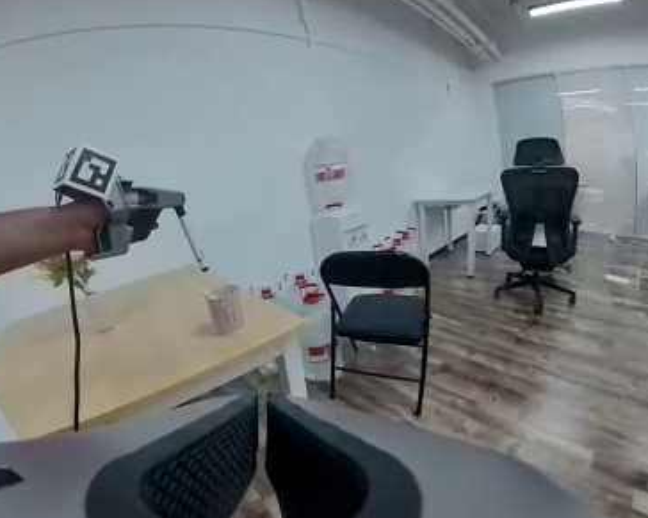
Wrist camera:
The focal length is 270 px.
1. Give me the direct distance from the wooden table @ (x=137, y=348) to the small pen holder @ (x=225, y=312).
~0.251 m
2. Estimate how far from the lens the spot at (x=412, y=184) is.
~2.737 m
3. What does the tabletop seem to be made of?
The tabletop seems to be made of light-colored wood.
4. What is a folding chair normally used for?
It is normally used for sitting on and can be folded away for storage.
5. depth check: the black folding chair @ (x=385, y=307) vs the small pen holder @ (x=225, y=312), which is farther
the black folding chair
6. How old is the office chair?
I can't tell the office chair's age from the photo.
